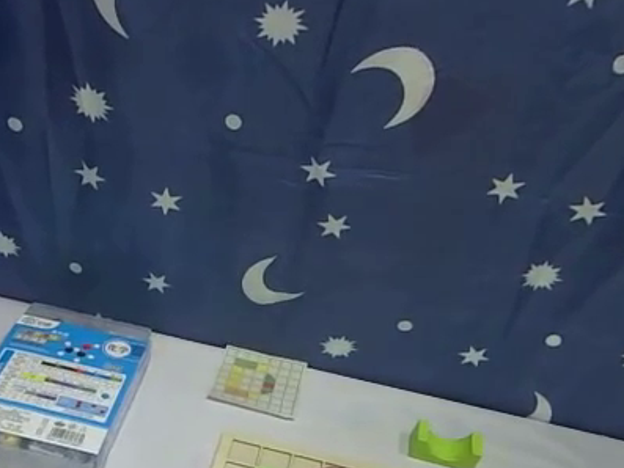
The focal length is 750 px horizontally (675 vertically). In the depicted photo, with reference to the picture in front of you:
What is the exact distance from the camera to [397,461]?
0.697m

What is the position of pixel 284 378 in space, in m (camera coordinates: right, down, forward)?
(-0.027, 0.165, 0.769)

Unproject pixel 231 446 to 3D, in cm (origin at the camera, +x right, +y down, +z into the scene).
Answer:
(-7.1, 21.6, 66.7)

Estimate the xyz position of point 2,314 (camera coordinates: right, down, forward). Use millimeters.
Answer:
(-325, 90, 755)

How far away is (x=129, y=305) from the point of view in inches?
30.06

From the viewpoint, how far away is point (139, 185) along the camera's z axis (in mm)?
664

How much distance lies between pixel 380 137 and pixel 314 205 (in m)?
0.086

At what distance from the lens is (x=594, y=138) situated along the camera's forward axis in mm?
634

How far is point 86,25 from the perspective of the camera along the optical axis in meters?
0.582

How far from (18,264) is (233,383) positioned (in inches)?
10.25

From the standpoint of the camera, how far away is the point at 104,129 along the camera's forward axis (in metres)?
0.635

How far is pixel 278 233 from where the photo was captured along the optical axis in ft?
2.262

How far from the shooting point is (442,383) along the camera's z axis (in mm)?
791

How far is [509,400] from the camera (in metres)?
0.796
